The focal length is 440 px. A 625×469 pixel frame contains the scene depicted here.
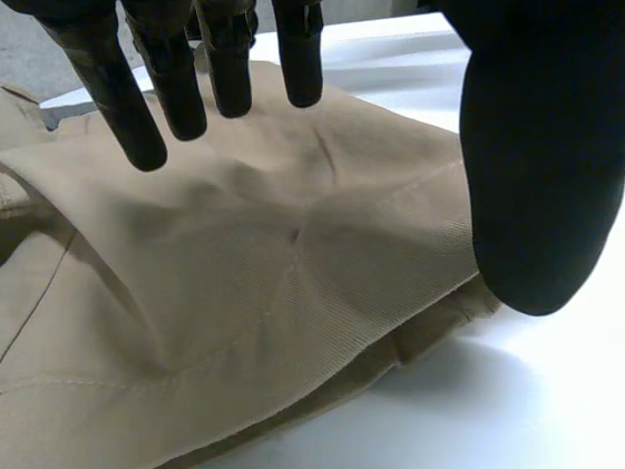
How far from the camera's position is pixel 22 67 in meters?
0.67

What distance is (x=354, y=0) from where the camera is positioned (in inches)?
53.16

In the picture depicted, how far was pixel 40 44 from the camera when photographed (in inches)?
26.93

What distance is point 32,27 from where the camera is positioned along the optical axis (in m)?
0.67
